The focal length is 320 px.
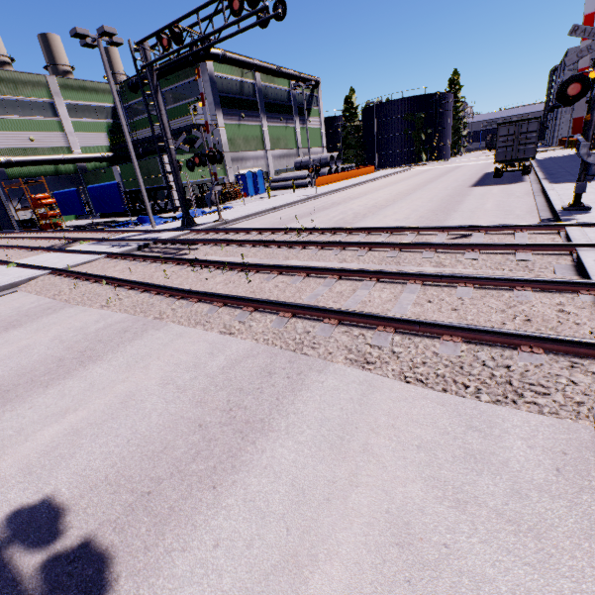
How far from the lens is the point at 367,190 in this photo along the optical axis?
1092 inches

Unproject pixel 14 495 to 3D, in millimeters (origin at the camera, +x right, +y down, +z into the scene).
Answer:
(-2845, 1989, 3183)

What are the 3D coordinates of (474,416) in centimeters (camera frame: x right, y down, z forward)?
(189, 126, 338)

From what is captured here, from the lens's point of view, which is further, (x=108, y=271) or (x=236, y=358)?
(x=108, y=271)

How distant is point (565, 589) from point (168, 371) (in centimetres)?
476

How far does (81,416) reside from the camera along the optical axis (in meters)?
4.20

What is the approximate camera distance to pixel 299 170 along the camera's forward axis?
45157mm

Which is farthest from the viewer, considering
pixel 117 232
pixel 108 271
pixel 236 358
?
pixel 117 232

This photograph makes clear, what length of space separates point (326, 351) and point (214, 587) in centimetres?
304

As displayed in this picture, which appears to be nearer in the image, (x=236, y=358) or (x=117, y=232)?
(x=236, y=358)

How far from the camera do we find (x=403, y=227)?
35.2 feet

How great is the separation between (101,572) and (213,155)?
58.6 feet

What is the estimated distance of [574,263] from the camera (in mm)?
6647

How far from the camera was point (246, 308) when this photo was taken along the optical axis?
6386mm

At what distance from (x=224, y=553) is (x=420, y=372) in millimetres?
2886

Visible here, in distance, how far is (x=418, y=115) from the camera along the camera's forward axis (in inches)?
2410

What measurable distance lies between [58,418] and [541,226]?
37.8 feet

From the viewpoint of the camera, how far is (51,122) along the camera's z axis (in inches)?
1385

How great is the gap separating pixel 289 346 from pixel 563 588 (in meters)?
3.78

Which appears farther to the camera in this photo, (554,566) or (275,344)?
(275,344)

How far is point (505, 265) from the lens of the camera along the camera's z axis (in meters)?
7.13

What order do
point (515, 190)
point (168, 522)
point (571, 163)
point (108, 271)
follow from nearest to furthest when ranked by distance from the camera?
point (168, 522) < point (108, 271) < point (515, 190) < point (571, 163)

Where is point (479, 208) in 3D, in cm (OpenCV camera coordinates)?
(799, -391, 1389)
